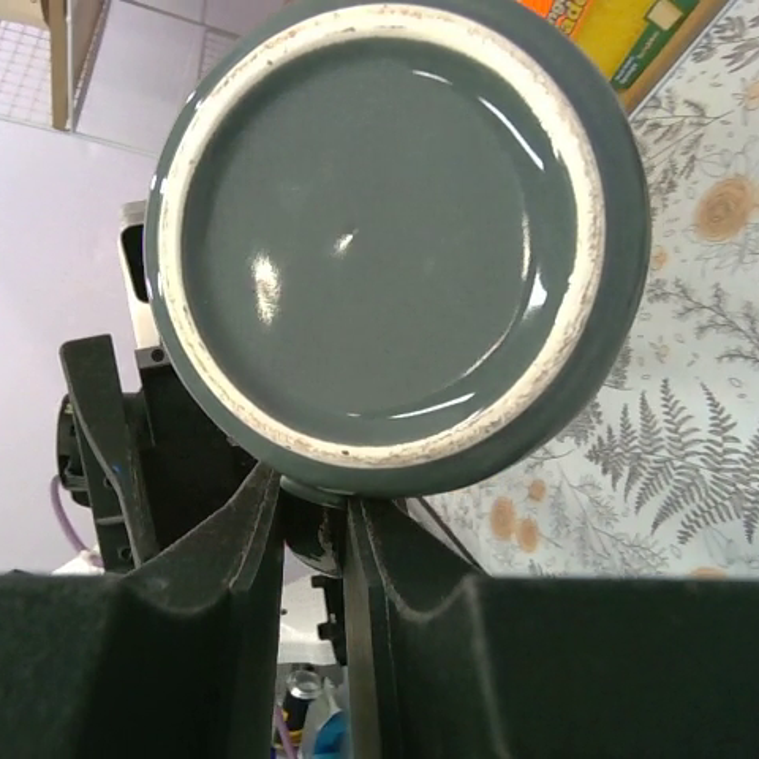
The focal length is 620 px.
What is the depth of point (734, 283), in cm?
36.7
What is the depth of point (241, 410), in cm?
10.0
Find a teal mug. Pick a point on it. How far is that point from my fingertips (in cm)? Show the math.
Where the fingertips would meet: pixel (315, 466), depth ≈ 14.9 cm
Teal mug: pixel (396, 222), depth ≈ 9.0 cm
Ahead = object depth - fingertip depth = 9.0 - 14.9 = -5.9 cm
Right of the fingertips ≈ 1.2 cm
Down from the fingertips ≈ -4.3 cm
Total distance = sqrt(ahead^2 + right^2 + down^2) = sqrt((-5.9)^2 + 1.2^2 + (-4.3)^2) = 7.4 cm
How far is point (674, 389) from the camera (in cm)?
39.9
